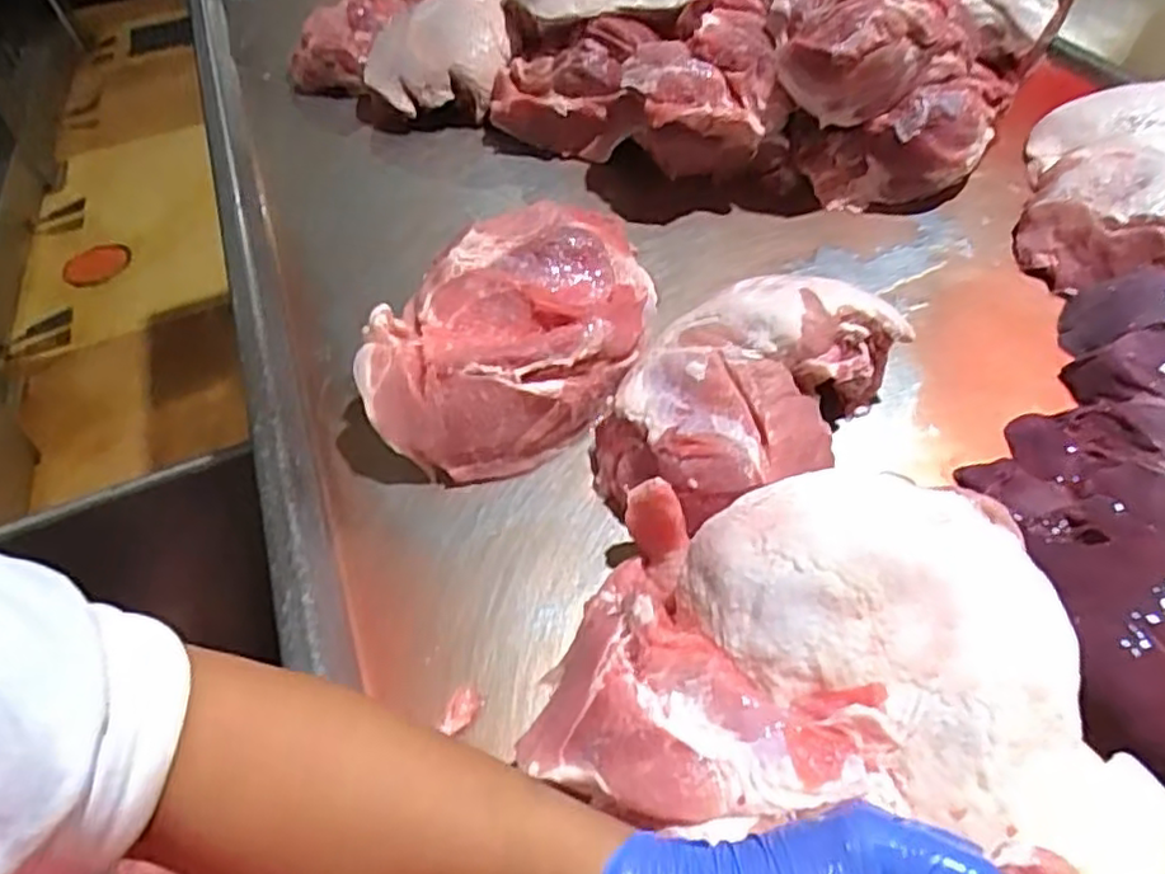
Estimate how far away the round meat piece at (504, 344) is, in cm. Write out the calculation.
Edges: (380, 439), (626, 233)
Physical span ≈ 30.0 cm
Span in the image = √((626 - 380)² + (439 - 233)²) = 321 px
Focal length ≈ 780 px
Depth = focal length × physical span / span in the image = 780 × 30.0 / 321 = 72.9 cm
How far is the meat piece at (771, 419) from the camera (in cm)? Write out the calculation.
Edges: (846, 283), (688, 531)
Physical span ≈ 24.2 cm
Span in the image = √((846 - 688)² + (531 - 283)²) = 294 px
Depth = focal length × physical span / span in the image = 780 × 24.2 / 294 = 64.2 cm
